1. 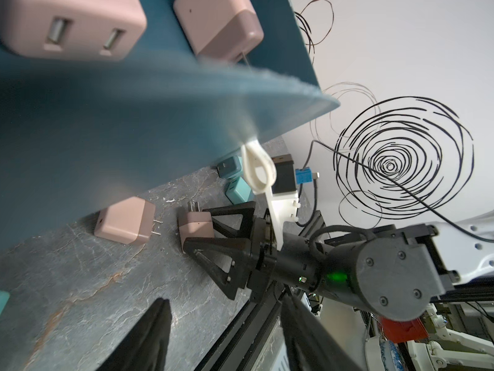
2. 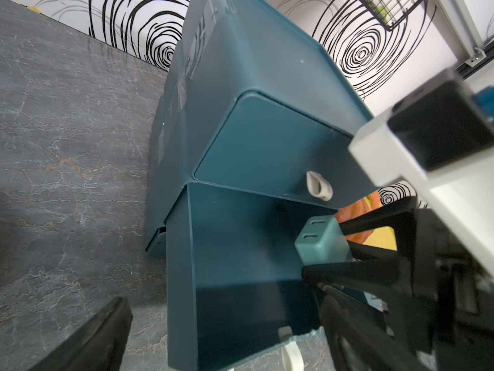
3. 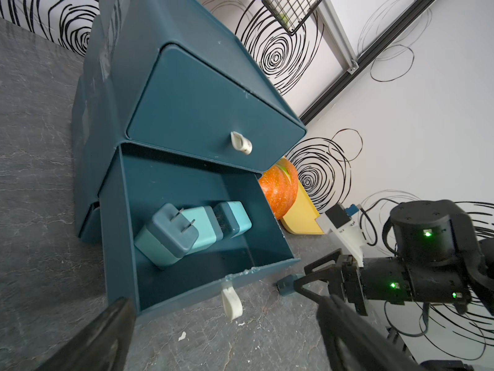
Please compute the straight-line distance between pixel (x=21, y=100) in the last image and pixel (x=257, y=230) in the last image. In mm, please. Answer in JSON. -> {"value_mm": 367}
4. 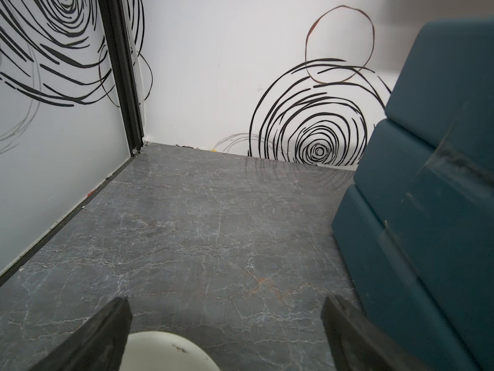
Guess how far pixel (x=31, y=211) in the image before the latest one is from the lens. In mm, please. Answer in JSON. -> {"value_mm": 198}
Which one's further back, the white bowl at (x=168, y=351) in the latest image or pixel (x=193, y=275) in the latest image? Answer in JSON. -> {"value": "pixel (x=193, y=275) in the latest image"}
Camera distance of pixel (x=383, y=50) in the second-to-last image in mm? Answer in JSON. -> {"value_mm": 786}
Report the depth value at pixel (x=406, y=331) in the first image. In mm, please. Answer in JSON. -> {"value_mm": 799}
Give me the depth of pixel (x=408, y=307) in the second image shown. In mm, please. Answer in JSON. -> {"value_mm": 117}
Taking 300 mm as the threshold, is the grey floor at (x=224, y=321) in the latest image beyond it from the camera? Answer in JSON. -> {"value": false}
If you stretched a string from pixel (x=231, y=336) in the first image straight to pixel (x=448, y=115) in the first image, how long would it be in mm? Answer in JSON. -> {"value_mm": 708}
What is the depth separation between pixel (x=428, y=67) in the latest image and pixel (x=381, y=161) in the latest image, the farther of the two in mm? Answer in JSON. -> {"value_mm": 42}
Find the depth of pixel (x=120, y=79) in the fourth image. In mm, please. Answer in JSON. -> {"value_mm": 413}
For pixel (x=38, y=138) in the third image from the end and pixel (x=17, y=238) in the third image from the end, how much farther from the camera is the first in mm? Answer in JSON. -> {"value_mm": 55}
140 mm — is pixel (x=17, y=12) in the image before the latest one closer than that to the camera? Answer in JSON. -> {"value": false}
